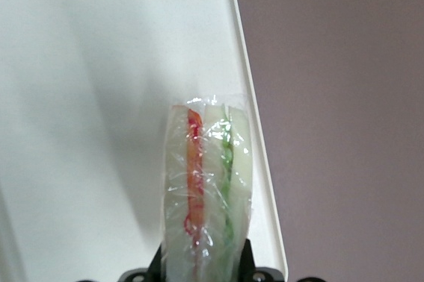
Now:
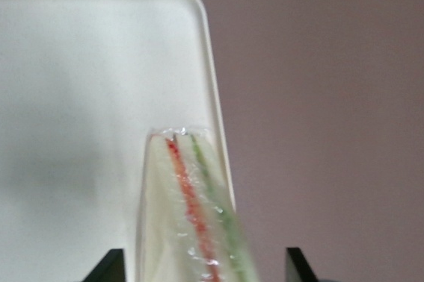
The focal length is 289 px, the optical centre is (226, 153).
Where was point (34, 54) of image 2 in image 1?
[86, 1]
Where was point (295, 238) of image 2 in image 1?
[324, 160]
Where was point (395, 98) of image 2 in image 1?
out of view
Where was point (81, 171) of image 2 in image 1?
[130, 98]
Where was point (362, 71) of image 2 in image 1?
out of view
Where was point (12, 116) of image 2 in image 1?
[75, 54]
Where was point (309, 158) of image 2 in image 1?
[338, 83]
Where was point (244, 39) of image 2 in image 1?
out of view
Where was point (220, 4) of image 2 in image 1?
out of view
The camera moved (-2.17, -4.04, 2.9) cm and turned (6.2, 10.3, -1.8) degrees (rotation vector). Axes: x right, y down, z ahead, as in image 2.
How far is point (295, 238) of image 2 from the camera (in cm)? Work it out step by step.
Match in image 1: (324, 160)
Lens distortion: small
Corrected for the turn = (324, 160) rotated by (-6.2, -10.3, 1.8) degrees = (269, 193)
Shift in y = 193 - 238 = -45 px
Pixels from centre = 193 - 153 = 40 px
Depth = (focal length · move down - pixels from centre · move ahead) / shift = (289 · (-4.04) - 40 · 2.9) / (-45) = (-1167.56 - 116) / (-45) = -1283.56 / (-45) = 28.5 cm
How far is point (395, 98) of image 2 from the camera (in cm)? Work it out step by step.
Match in image 1: out of view, so can't triangulate
Depth by eye ≈ 32.3 cm
